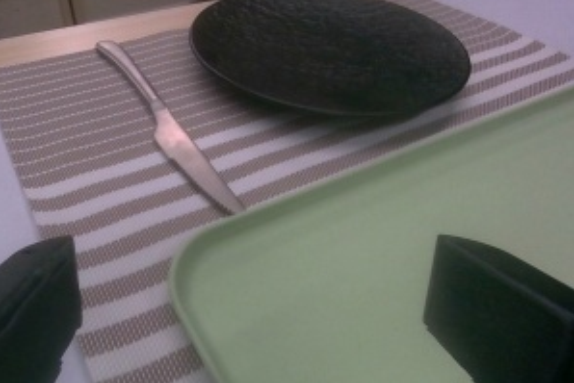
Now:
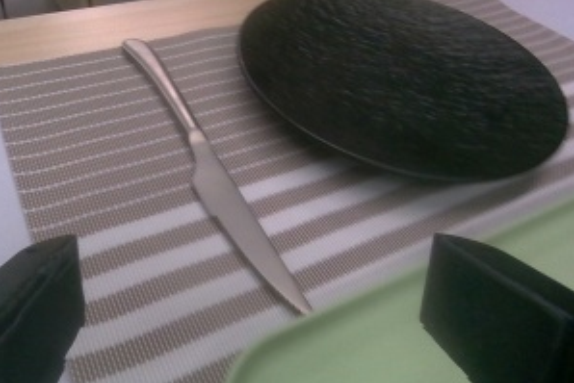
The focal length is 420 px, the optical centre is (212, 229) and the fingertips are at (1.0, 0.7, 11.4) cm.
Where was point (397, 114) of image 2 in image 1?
[330, 79]
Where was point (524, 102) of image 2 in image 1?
[436, 62]
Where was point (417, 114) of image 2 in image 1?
[346, 78]
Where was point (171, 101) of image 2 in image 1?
[137, 82]
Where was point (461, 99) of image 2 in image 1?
[384, 65]
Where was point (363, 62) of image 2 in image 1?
[301, 44]
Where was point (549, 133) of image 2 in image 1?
[453, 80]
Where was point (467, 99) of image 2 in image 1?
[389, 64]
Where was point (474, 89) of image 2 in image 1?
[396, 57]
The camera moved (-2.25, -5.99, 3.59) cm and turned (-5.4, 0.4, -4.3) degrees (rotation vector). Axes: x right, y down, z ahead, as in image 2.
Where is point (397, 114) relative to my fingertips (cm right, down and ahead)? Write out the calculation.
Match in image 1: (330, 79)
Lens distortion: small
Without the rotation = (330, 79) rotated by (5.4, -0.4, 4.3) degrees = (344, 43)
Shift in y = 43 − 114 = -71 px
Pixels from centre = 43 − 229 = -186 px
Depth = (focal length × move down − pixels from centre × move ahead) / shift = (420 × (-5.99) − (-186) × 3.59) / (-71) = (-2515.8 − (-667.74)) / (-71) = -1848.06 / (-71) = 26.0 cm
Right of the camera = (x − centre x) × depth / focal length = (397 − 212) × 26.0 / 420 = 11.5 cm
Down from the camera = (y − centre y) × depth / focal length = (114 − 229) × 26.0 / 420 = -7.1 cm
Offset = (right, down, depth) − fingertips = (11.5, -7.1, 26.0) − (1.0, 0.7, 11.4) = (10.5, -7.8, 14.6) cm
If I closed now, would that point be between the fingertips? no
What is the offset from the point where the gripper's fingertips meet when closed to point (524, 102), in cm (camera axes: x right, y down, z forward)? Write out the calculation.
Match in image 1: (436, 62)
Lens distortion: small
Without the rotation = (436, 62) rotated by (5.4, -0.4, 4.3) degrees = (455, 33)
Shift in x = 455 − 524 = -69 px
Pixels from centre = 455 − 212 = 243 px
Depth = (focal length × move right − pixels from centre × move ahead) / shift = (420 × (-2.25) − 243 × 3.59) / (-69) = (-945 − 872.37) / (-69) = -1817.37 / (-69) = 26.3 cm
Right of the camera ≈ 19.8 cm
Down from the camera ≈ -8.1 cm
Offset = (right, down, depth) − fingertips = (19.8, -8.1, 26.3) − (1.0, 0.7, 11.4) = (18.8, -8.8, 14.9) cm
If I closed now, would that point be between the fingertips? no
